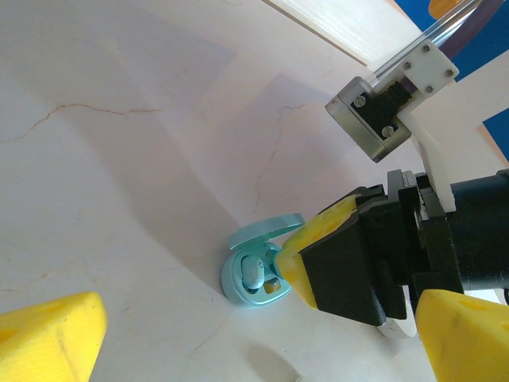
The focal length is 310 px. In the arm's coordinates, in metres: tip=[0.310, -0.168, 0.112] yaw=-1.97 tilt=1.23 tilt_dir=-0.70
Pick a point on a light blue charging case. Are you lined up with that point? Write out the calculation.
Light blue charging case: at (239, 287)
Going straight down, the gripper lands at: (131, 357)
Gap right in the picture ≈ 0.050 m
Gap up in the picture ≈ 0.043 m
Picture right, in the arm's axes = (cos(yaw), sin(yaw)) = (cos(-1.97), sin(-1.97)) = (-0.389, -0.921)
Picture up, in the arm's axes = (-sin(yaw), cos(yaw)) = (0.921, -0.389)
Move = gap right * picture right + gap up * picture up = 0.050 * (-0.389, -0.921) + 0.043 * (0.921, -0.389) = (0.020, -0.063) m
Target = tip + move = (0.310, -0.168) + (0.020, -0.063) = (0.330, -0.231) m
Length of the move = sqrt(0.020^2 + (-0.063)^2) = 0.066 m
Lined up (within 0.02 m)? 0.066 >= 0.02, so no
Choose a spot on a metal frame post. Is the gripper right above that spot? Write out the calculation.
Metal frame post: at (374, 119)
Going straight down, the gripper lands at: (131, 357)
Gap right in the picture ≈ 0.042 m
Gap up in the picture ≈ 0.087 m
Picture right, in the arm's axes = (cos(yaw), sin(yaw)) = (cos(-1.97), sin(-1.97)) = (-0.389, -0.921)
Picture up, in the arm's axes = (-sin(yaw), cos(yaw)) = (0.921, -0.389)
Move = gap right * picture right + gap up * picture up = 0.042 * (-0.389, -0.921) + 0.087 * (0.921, -0.389) = (0.064, -0.073) m
Target = tip + move = (0.310, -0.168) + (0.064, -0.073) = (0.374, -0.241) m
Length of the move = sqrt(0.064^2 + (-0.073)^2) = 0.097 m
Lined up (within 0.02 m)? 0.097 >= 0.02, so no
